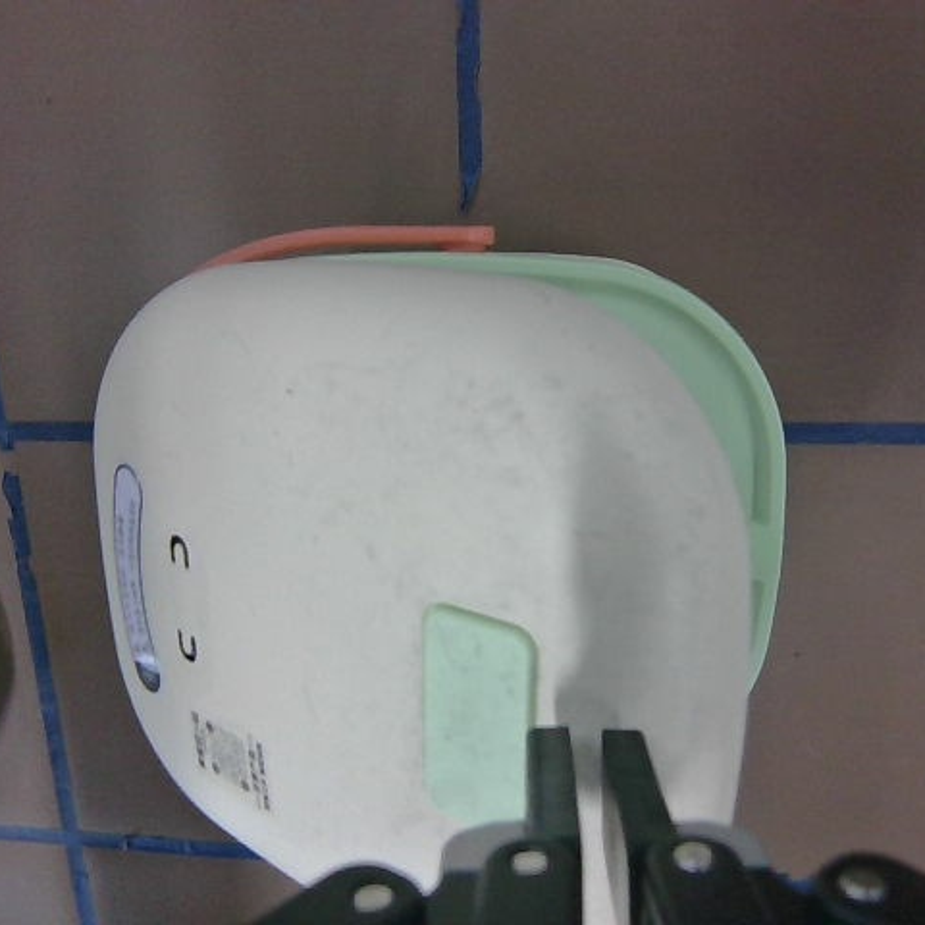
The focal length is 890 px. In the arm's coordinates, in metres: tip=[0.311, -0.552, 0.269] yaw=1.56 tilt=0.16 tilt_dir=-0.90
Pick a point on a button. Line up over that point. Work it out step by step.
Button: at (478, 704)
Going straight down, the gripper lands at: (591, 733)
Gap right in the image: about -0.025 m
Gap up in the image: about 0.000 m
Image right, in the arm's axes = (cos(yaw), sin(yaw)) = (cos(1.56), sin(1.56)) = (0.011, 1.000)
Image up, in the arm's axes = (-sin(yaw), cos(yaw)) = (-1.000, 0.011)
Move = gap right * image right + gap up * image up = -0.025 * (0.011, 1.000) + 0.000 * (-1.000, 0.011) = (0.000, -0.025) m
Goal = tip + move = (0.311, -0.552) + (0.000, -0.025) = (0.311, -0.577) m
Length of the move = sqrt(0.000^2 + (-0.025)^2) = 0.025 m
Lined up before moving (within 0.02 m)? 0.025 >= 0.02, so no
